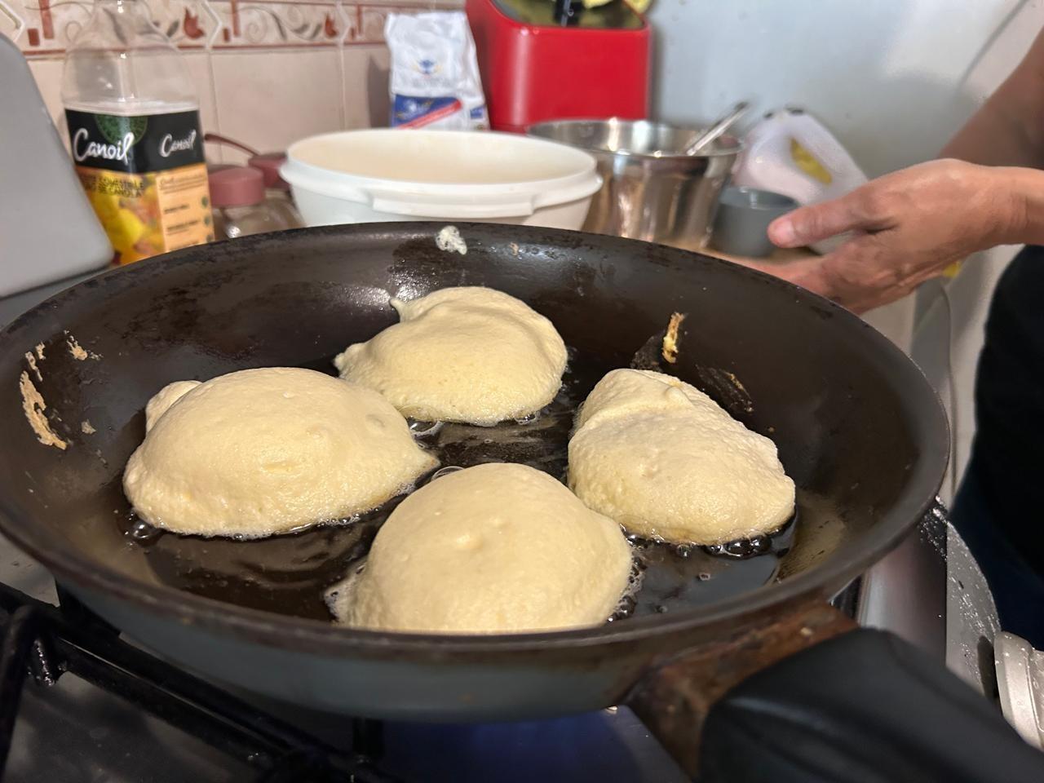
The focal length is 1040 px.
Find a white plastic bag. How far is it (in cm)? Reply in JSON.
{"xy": [435, 72], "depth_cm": 102.1}
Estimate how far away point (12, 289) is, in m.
0.732
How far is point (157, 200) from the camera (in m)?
0.777
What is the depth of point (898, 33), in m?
1.149
